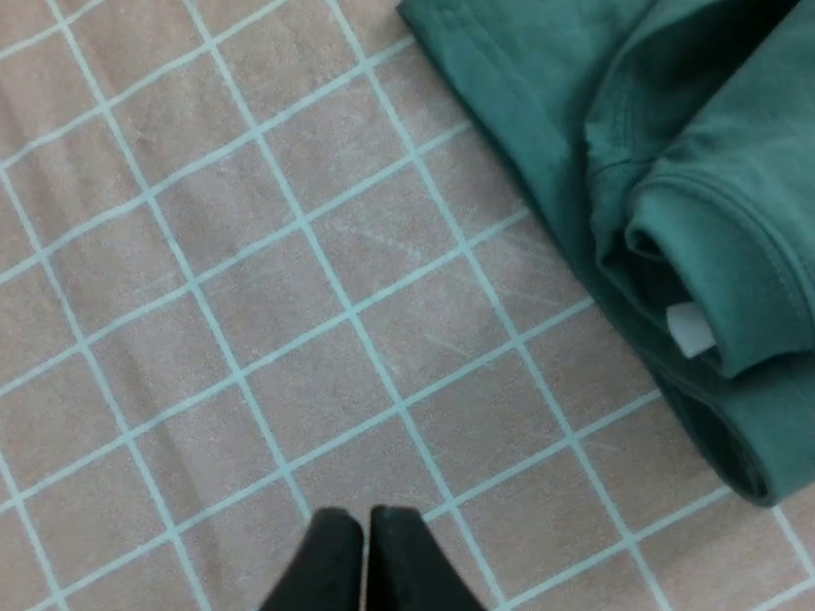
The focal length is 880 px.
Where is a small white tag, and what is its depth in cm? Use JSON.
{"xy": [691, 330], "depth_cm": 26.7}
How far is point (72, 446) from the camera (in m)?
0.330
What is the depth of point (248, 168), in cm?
33.4
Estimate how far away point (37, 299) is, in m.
0.339
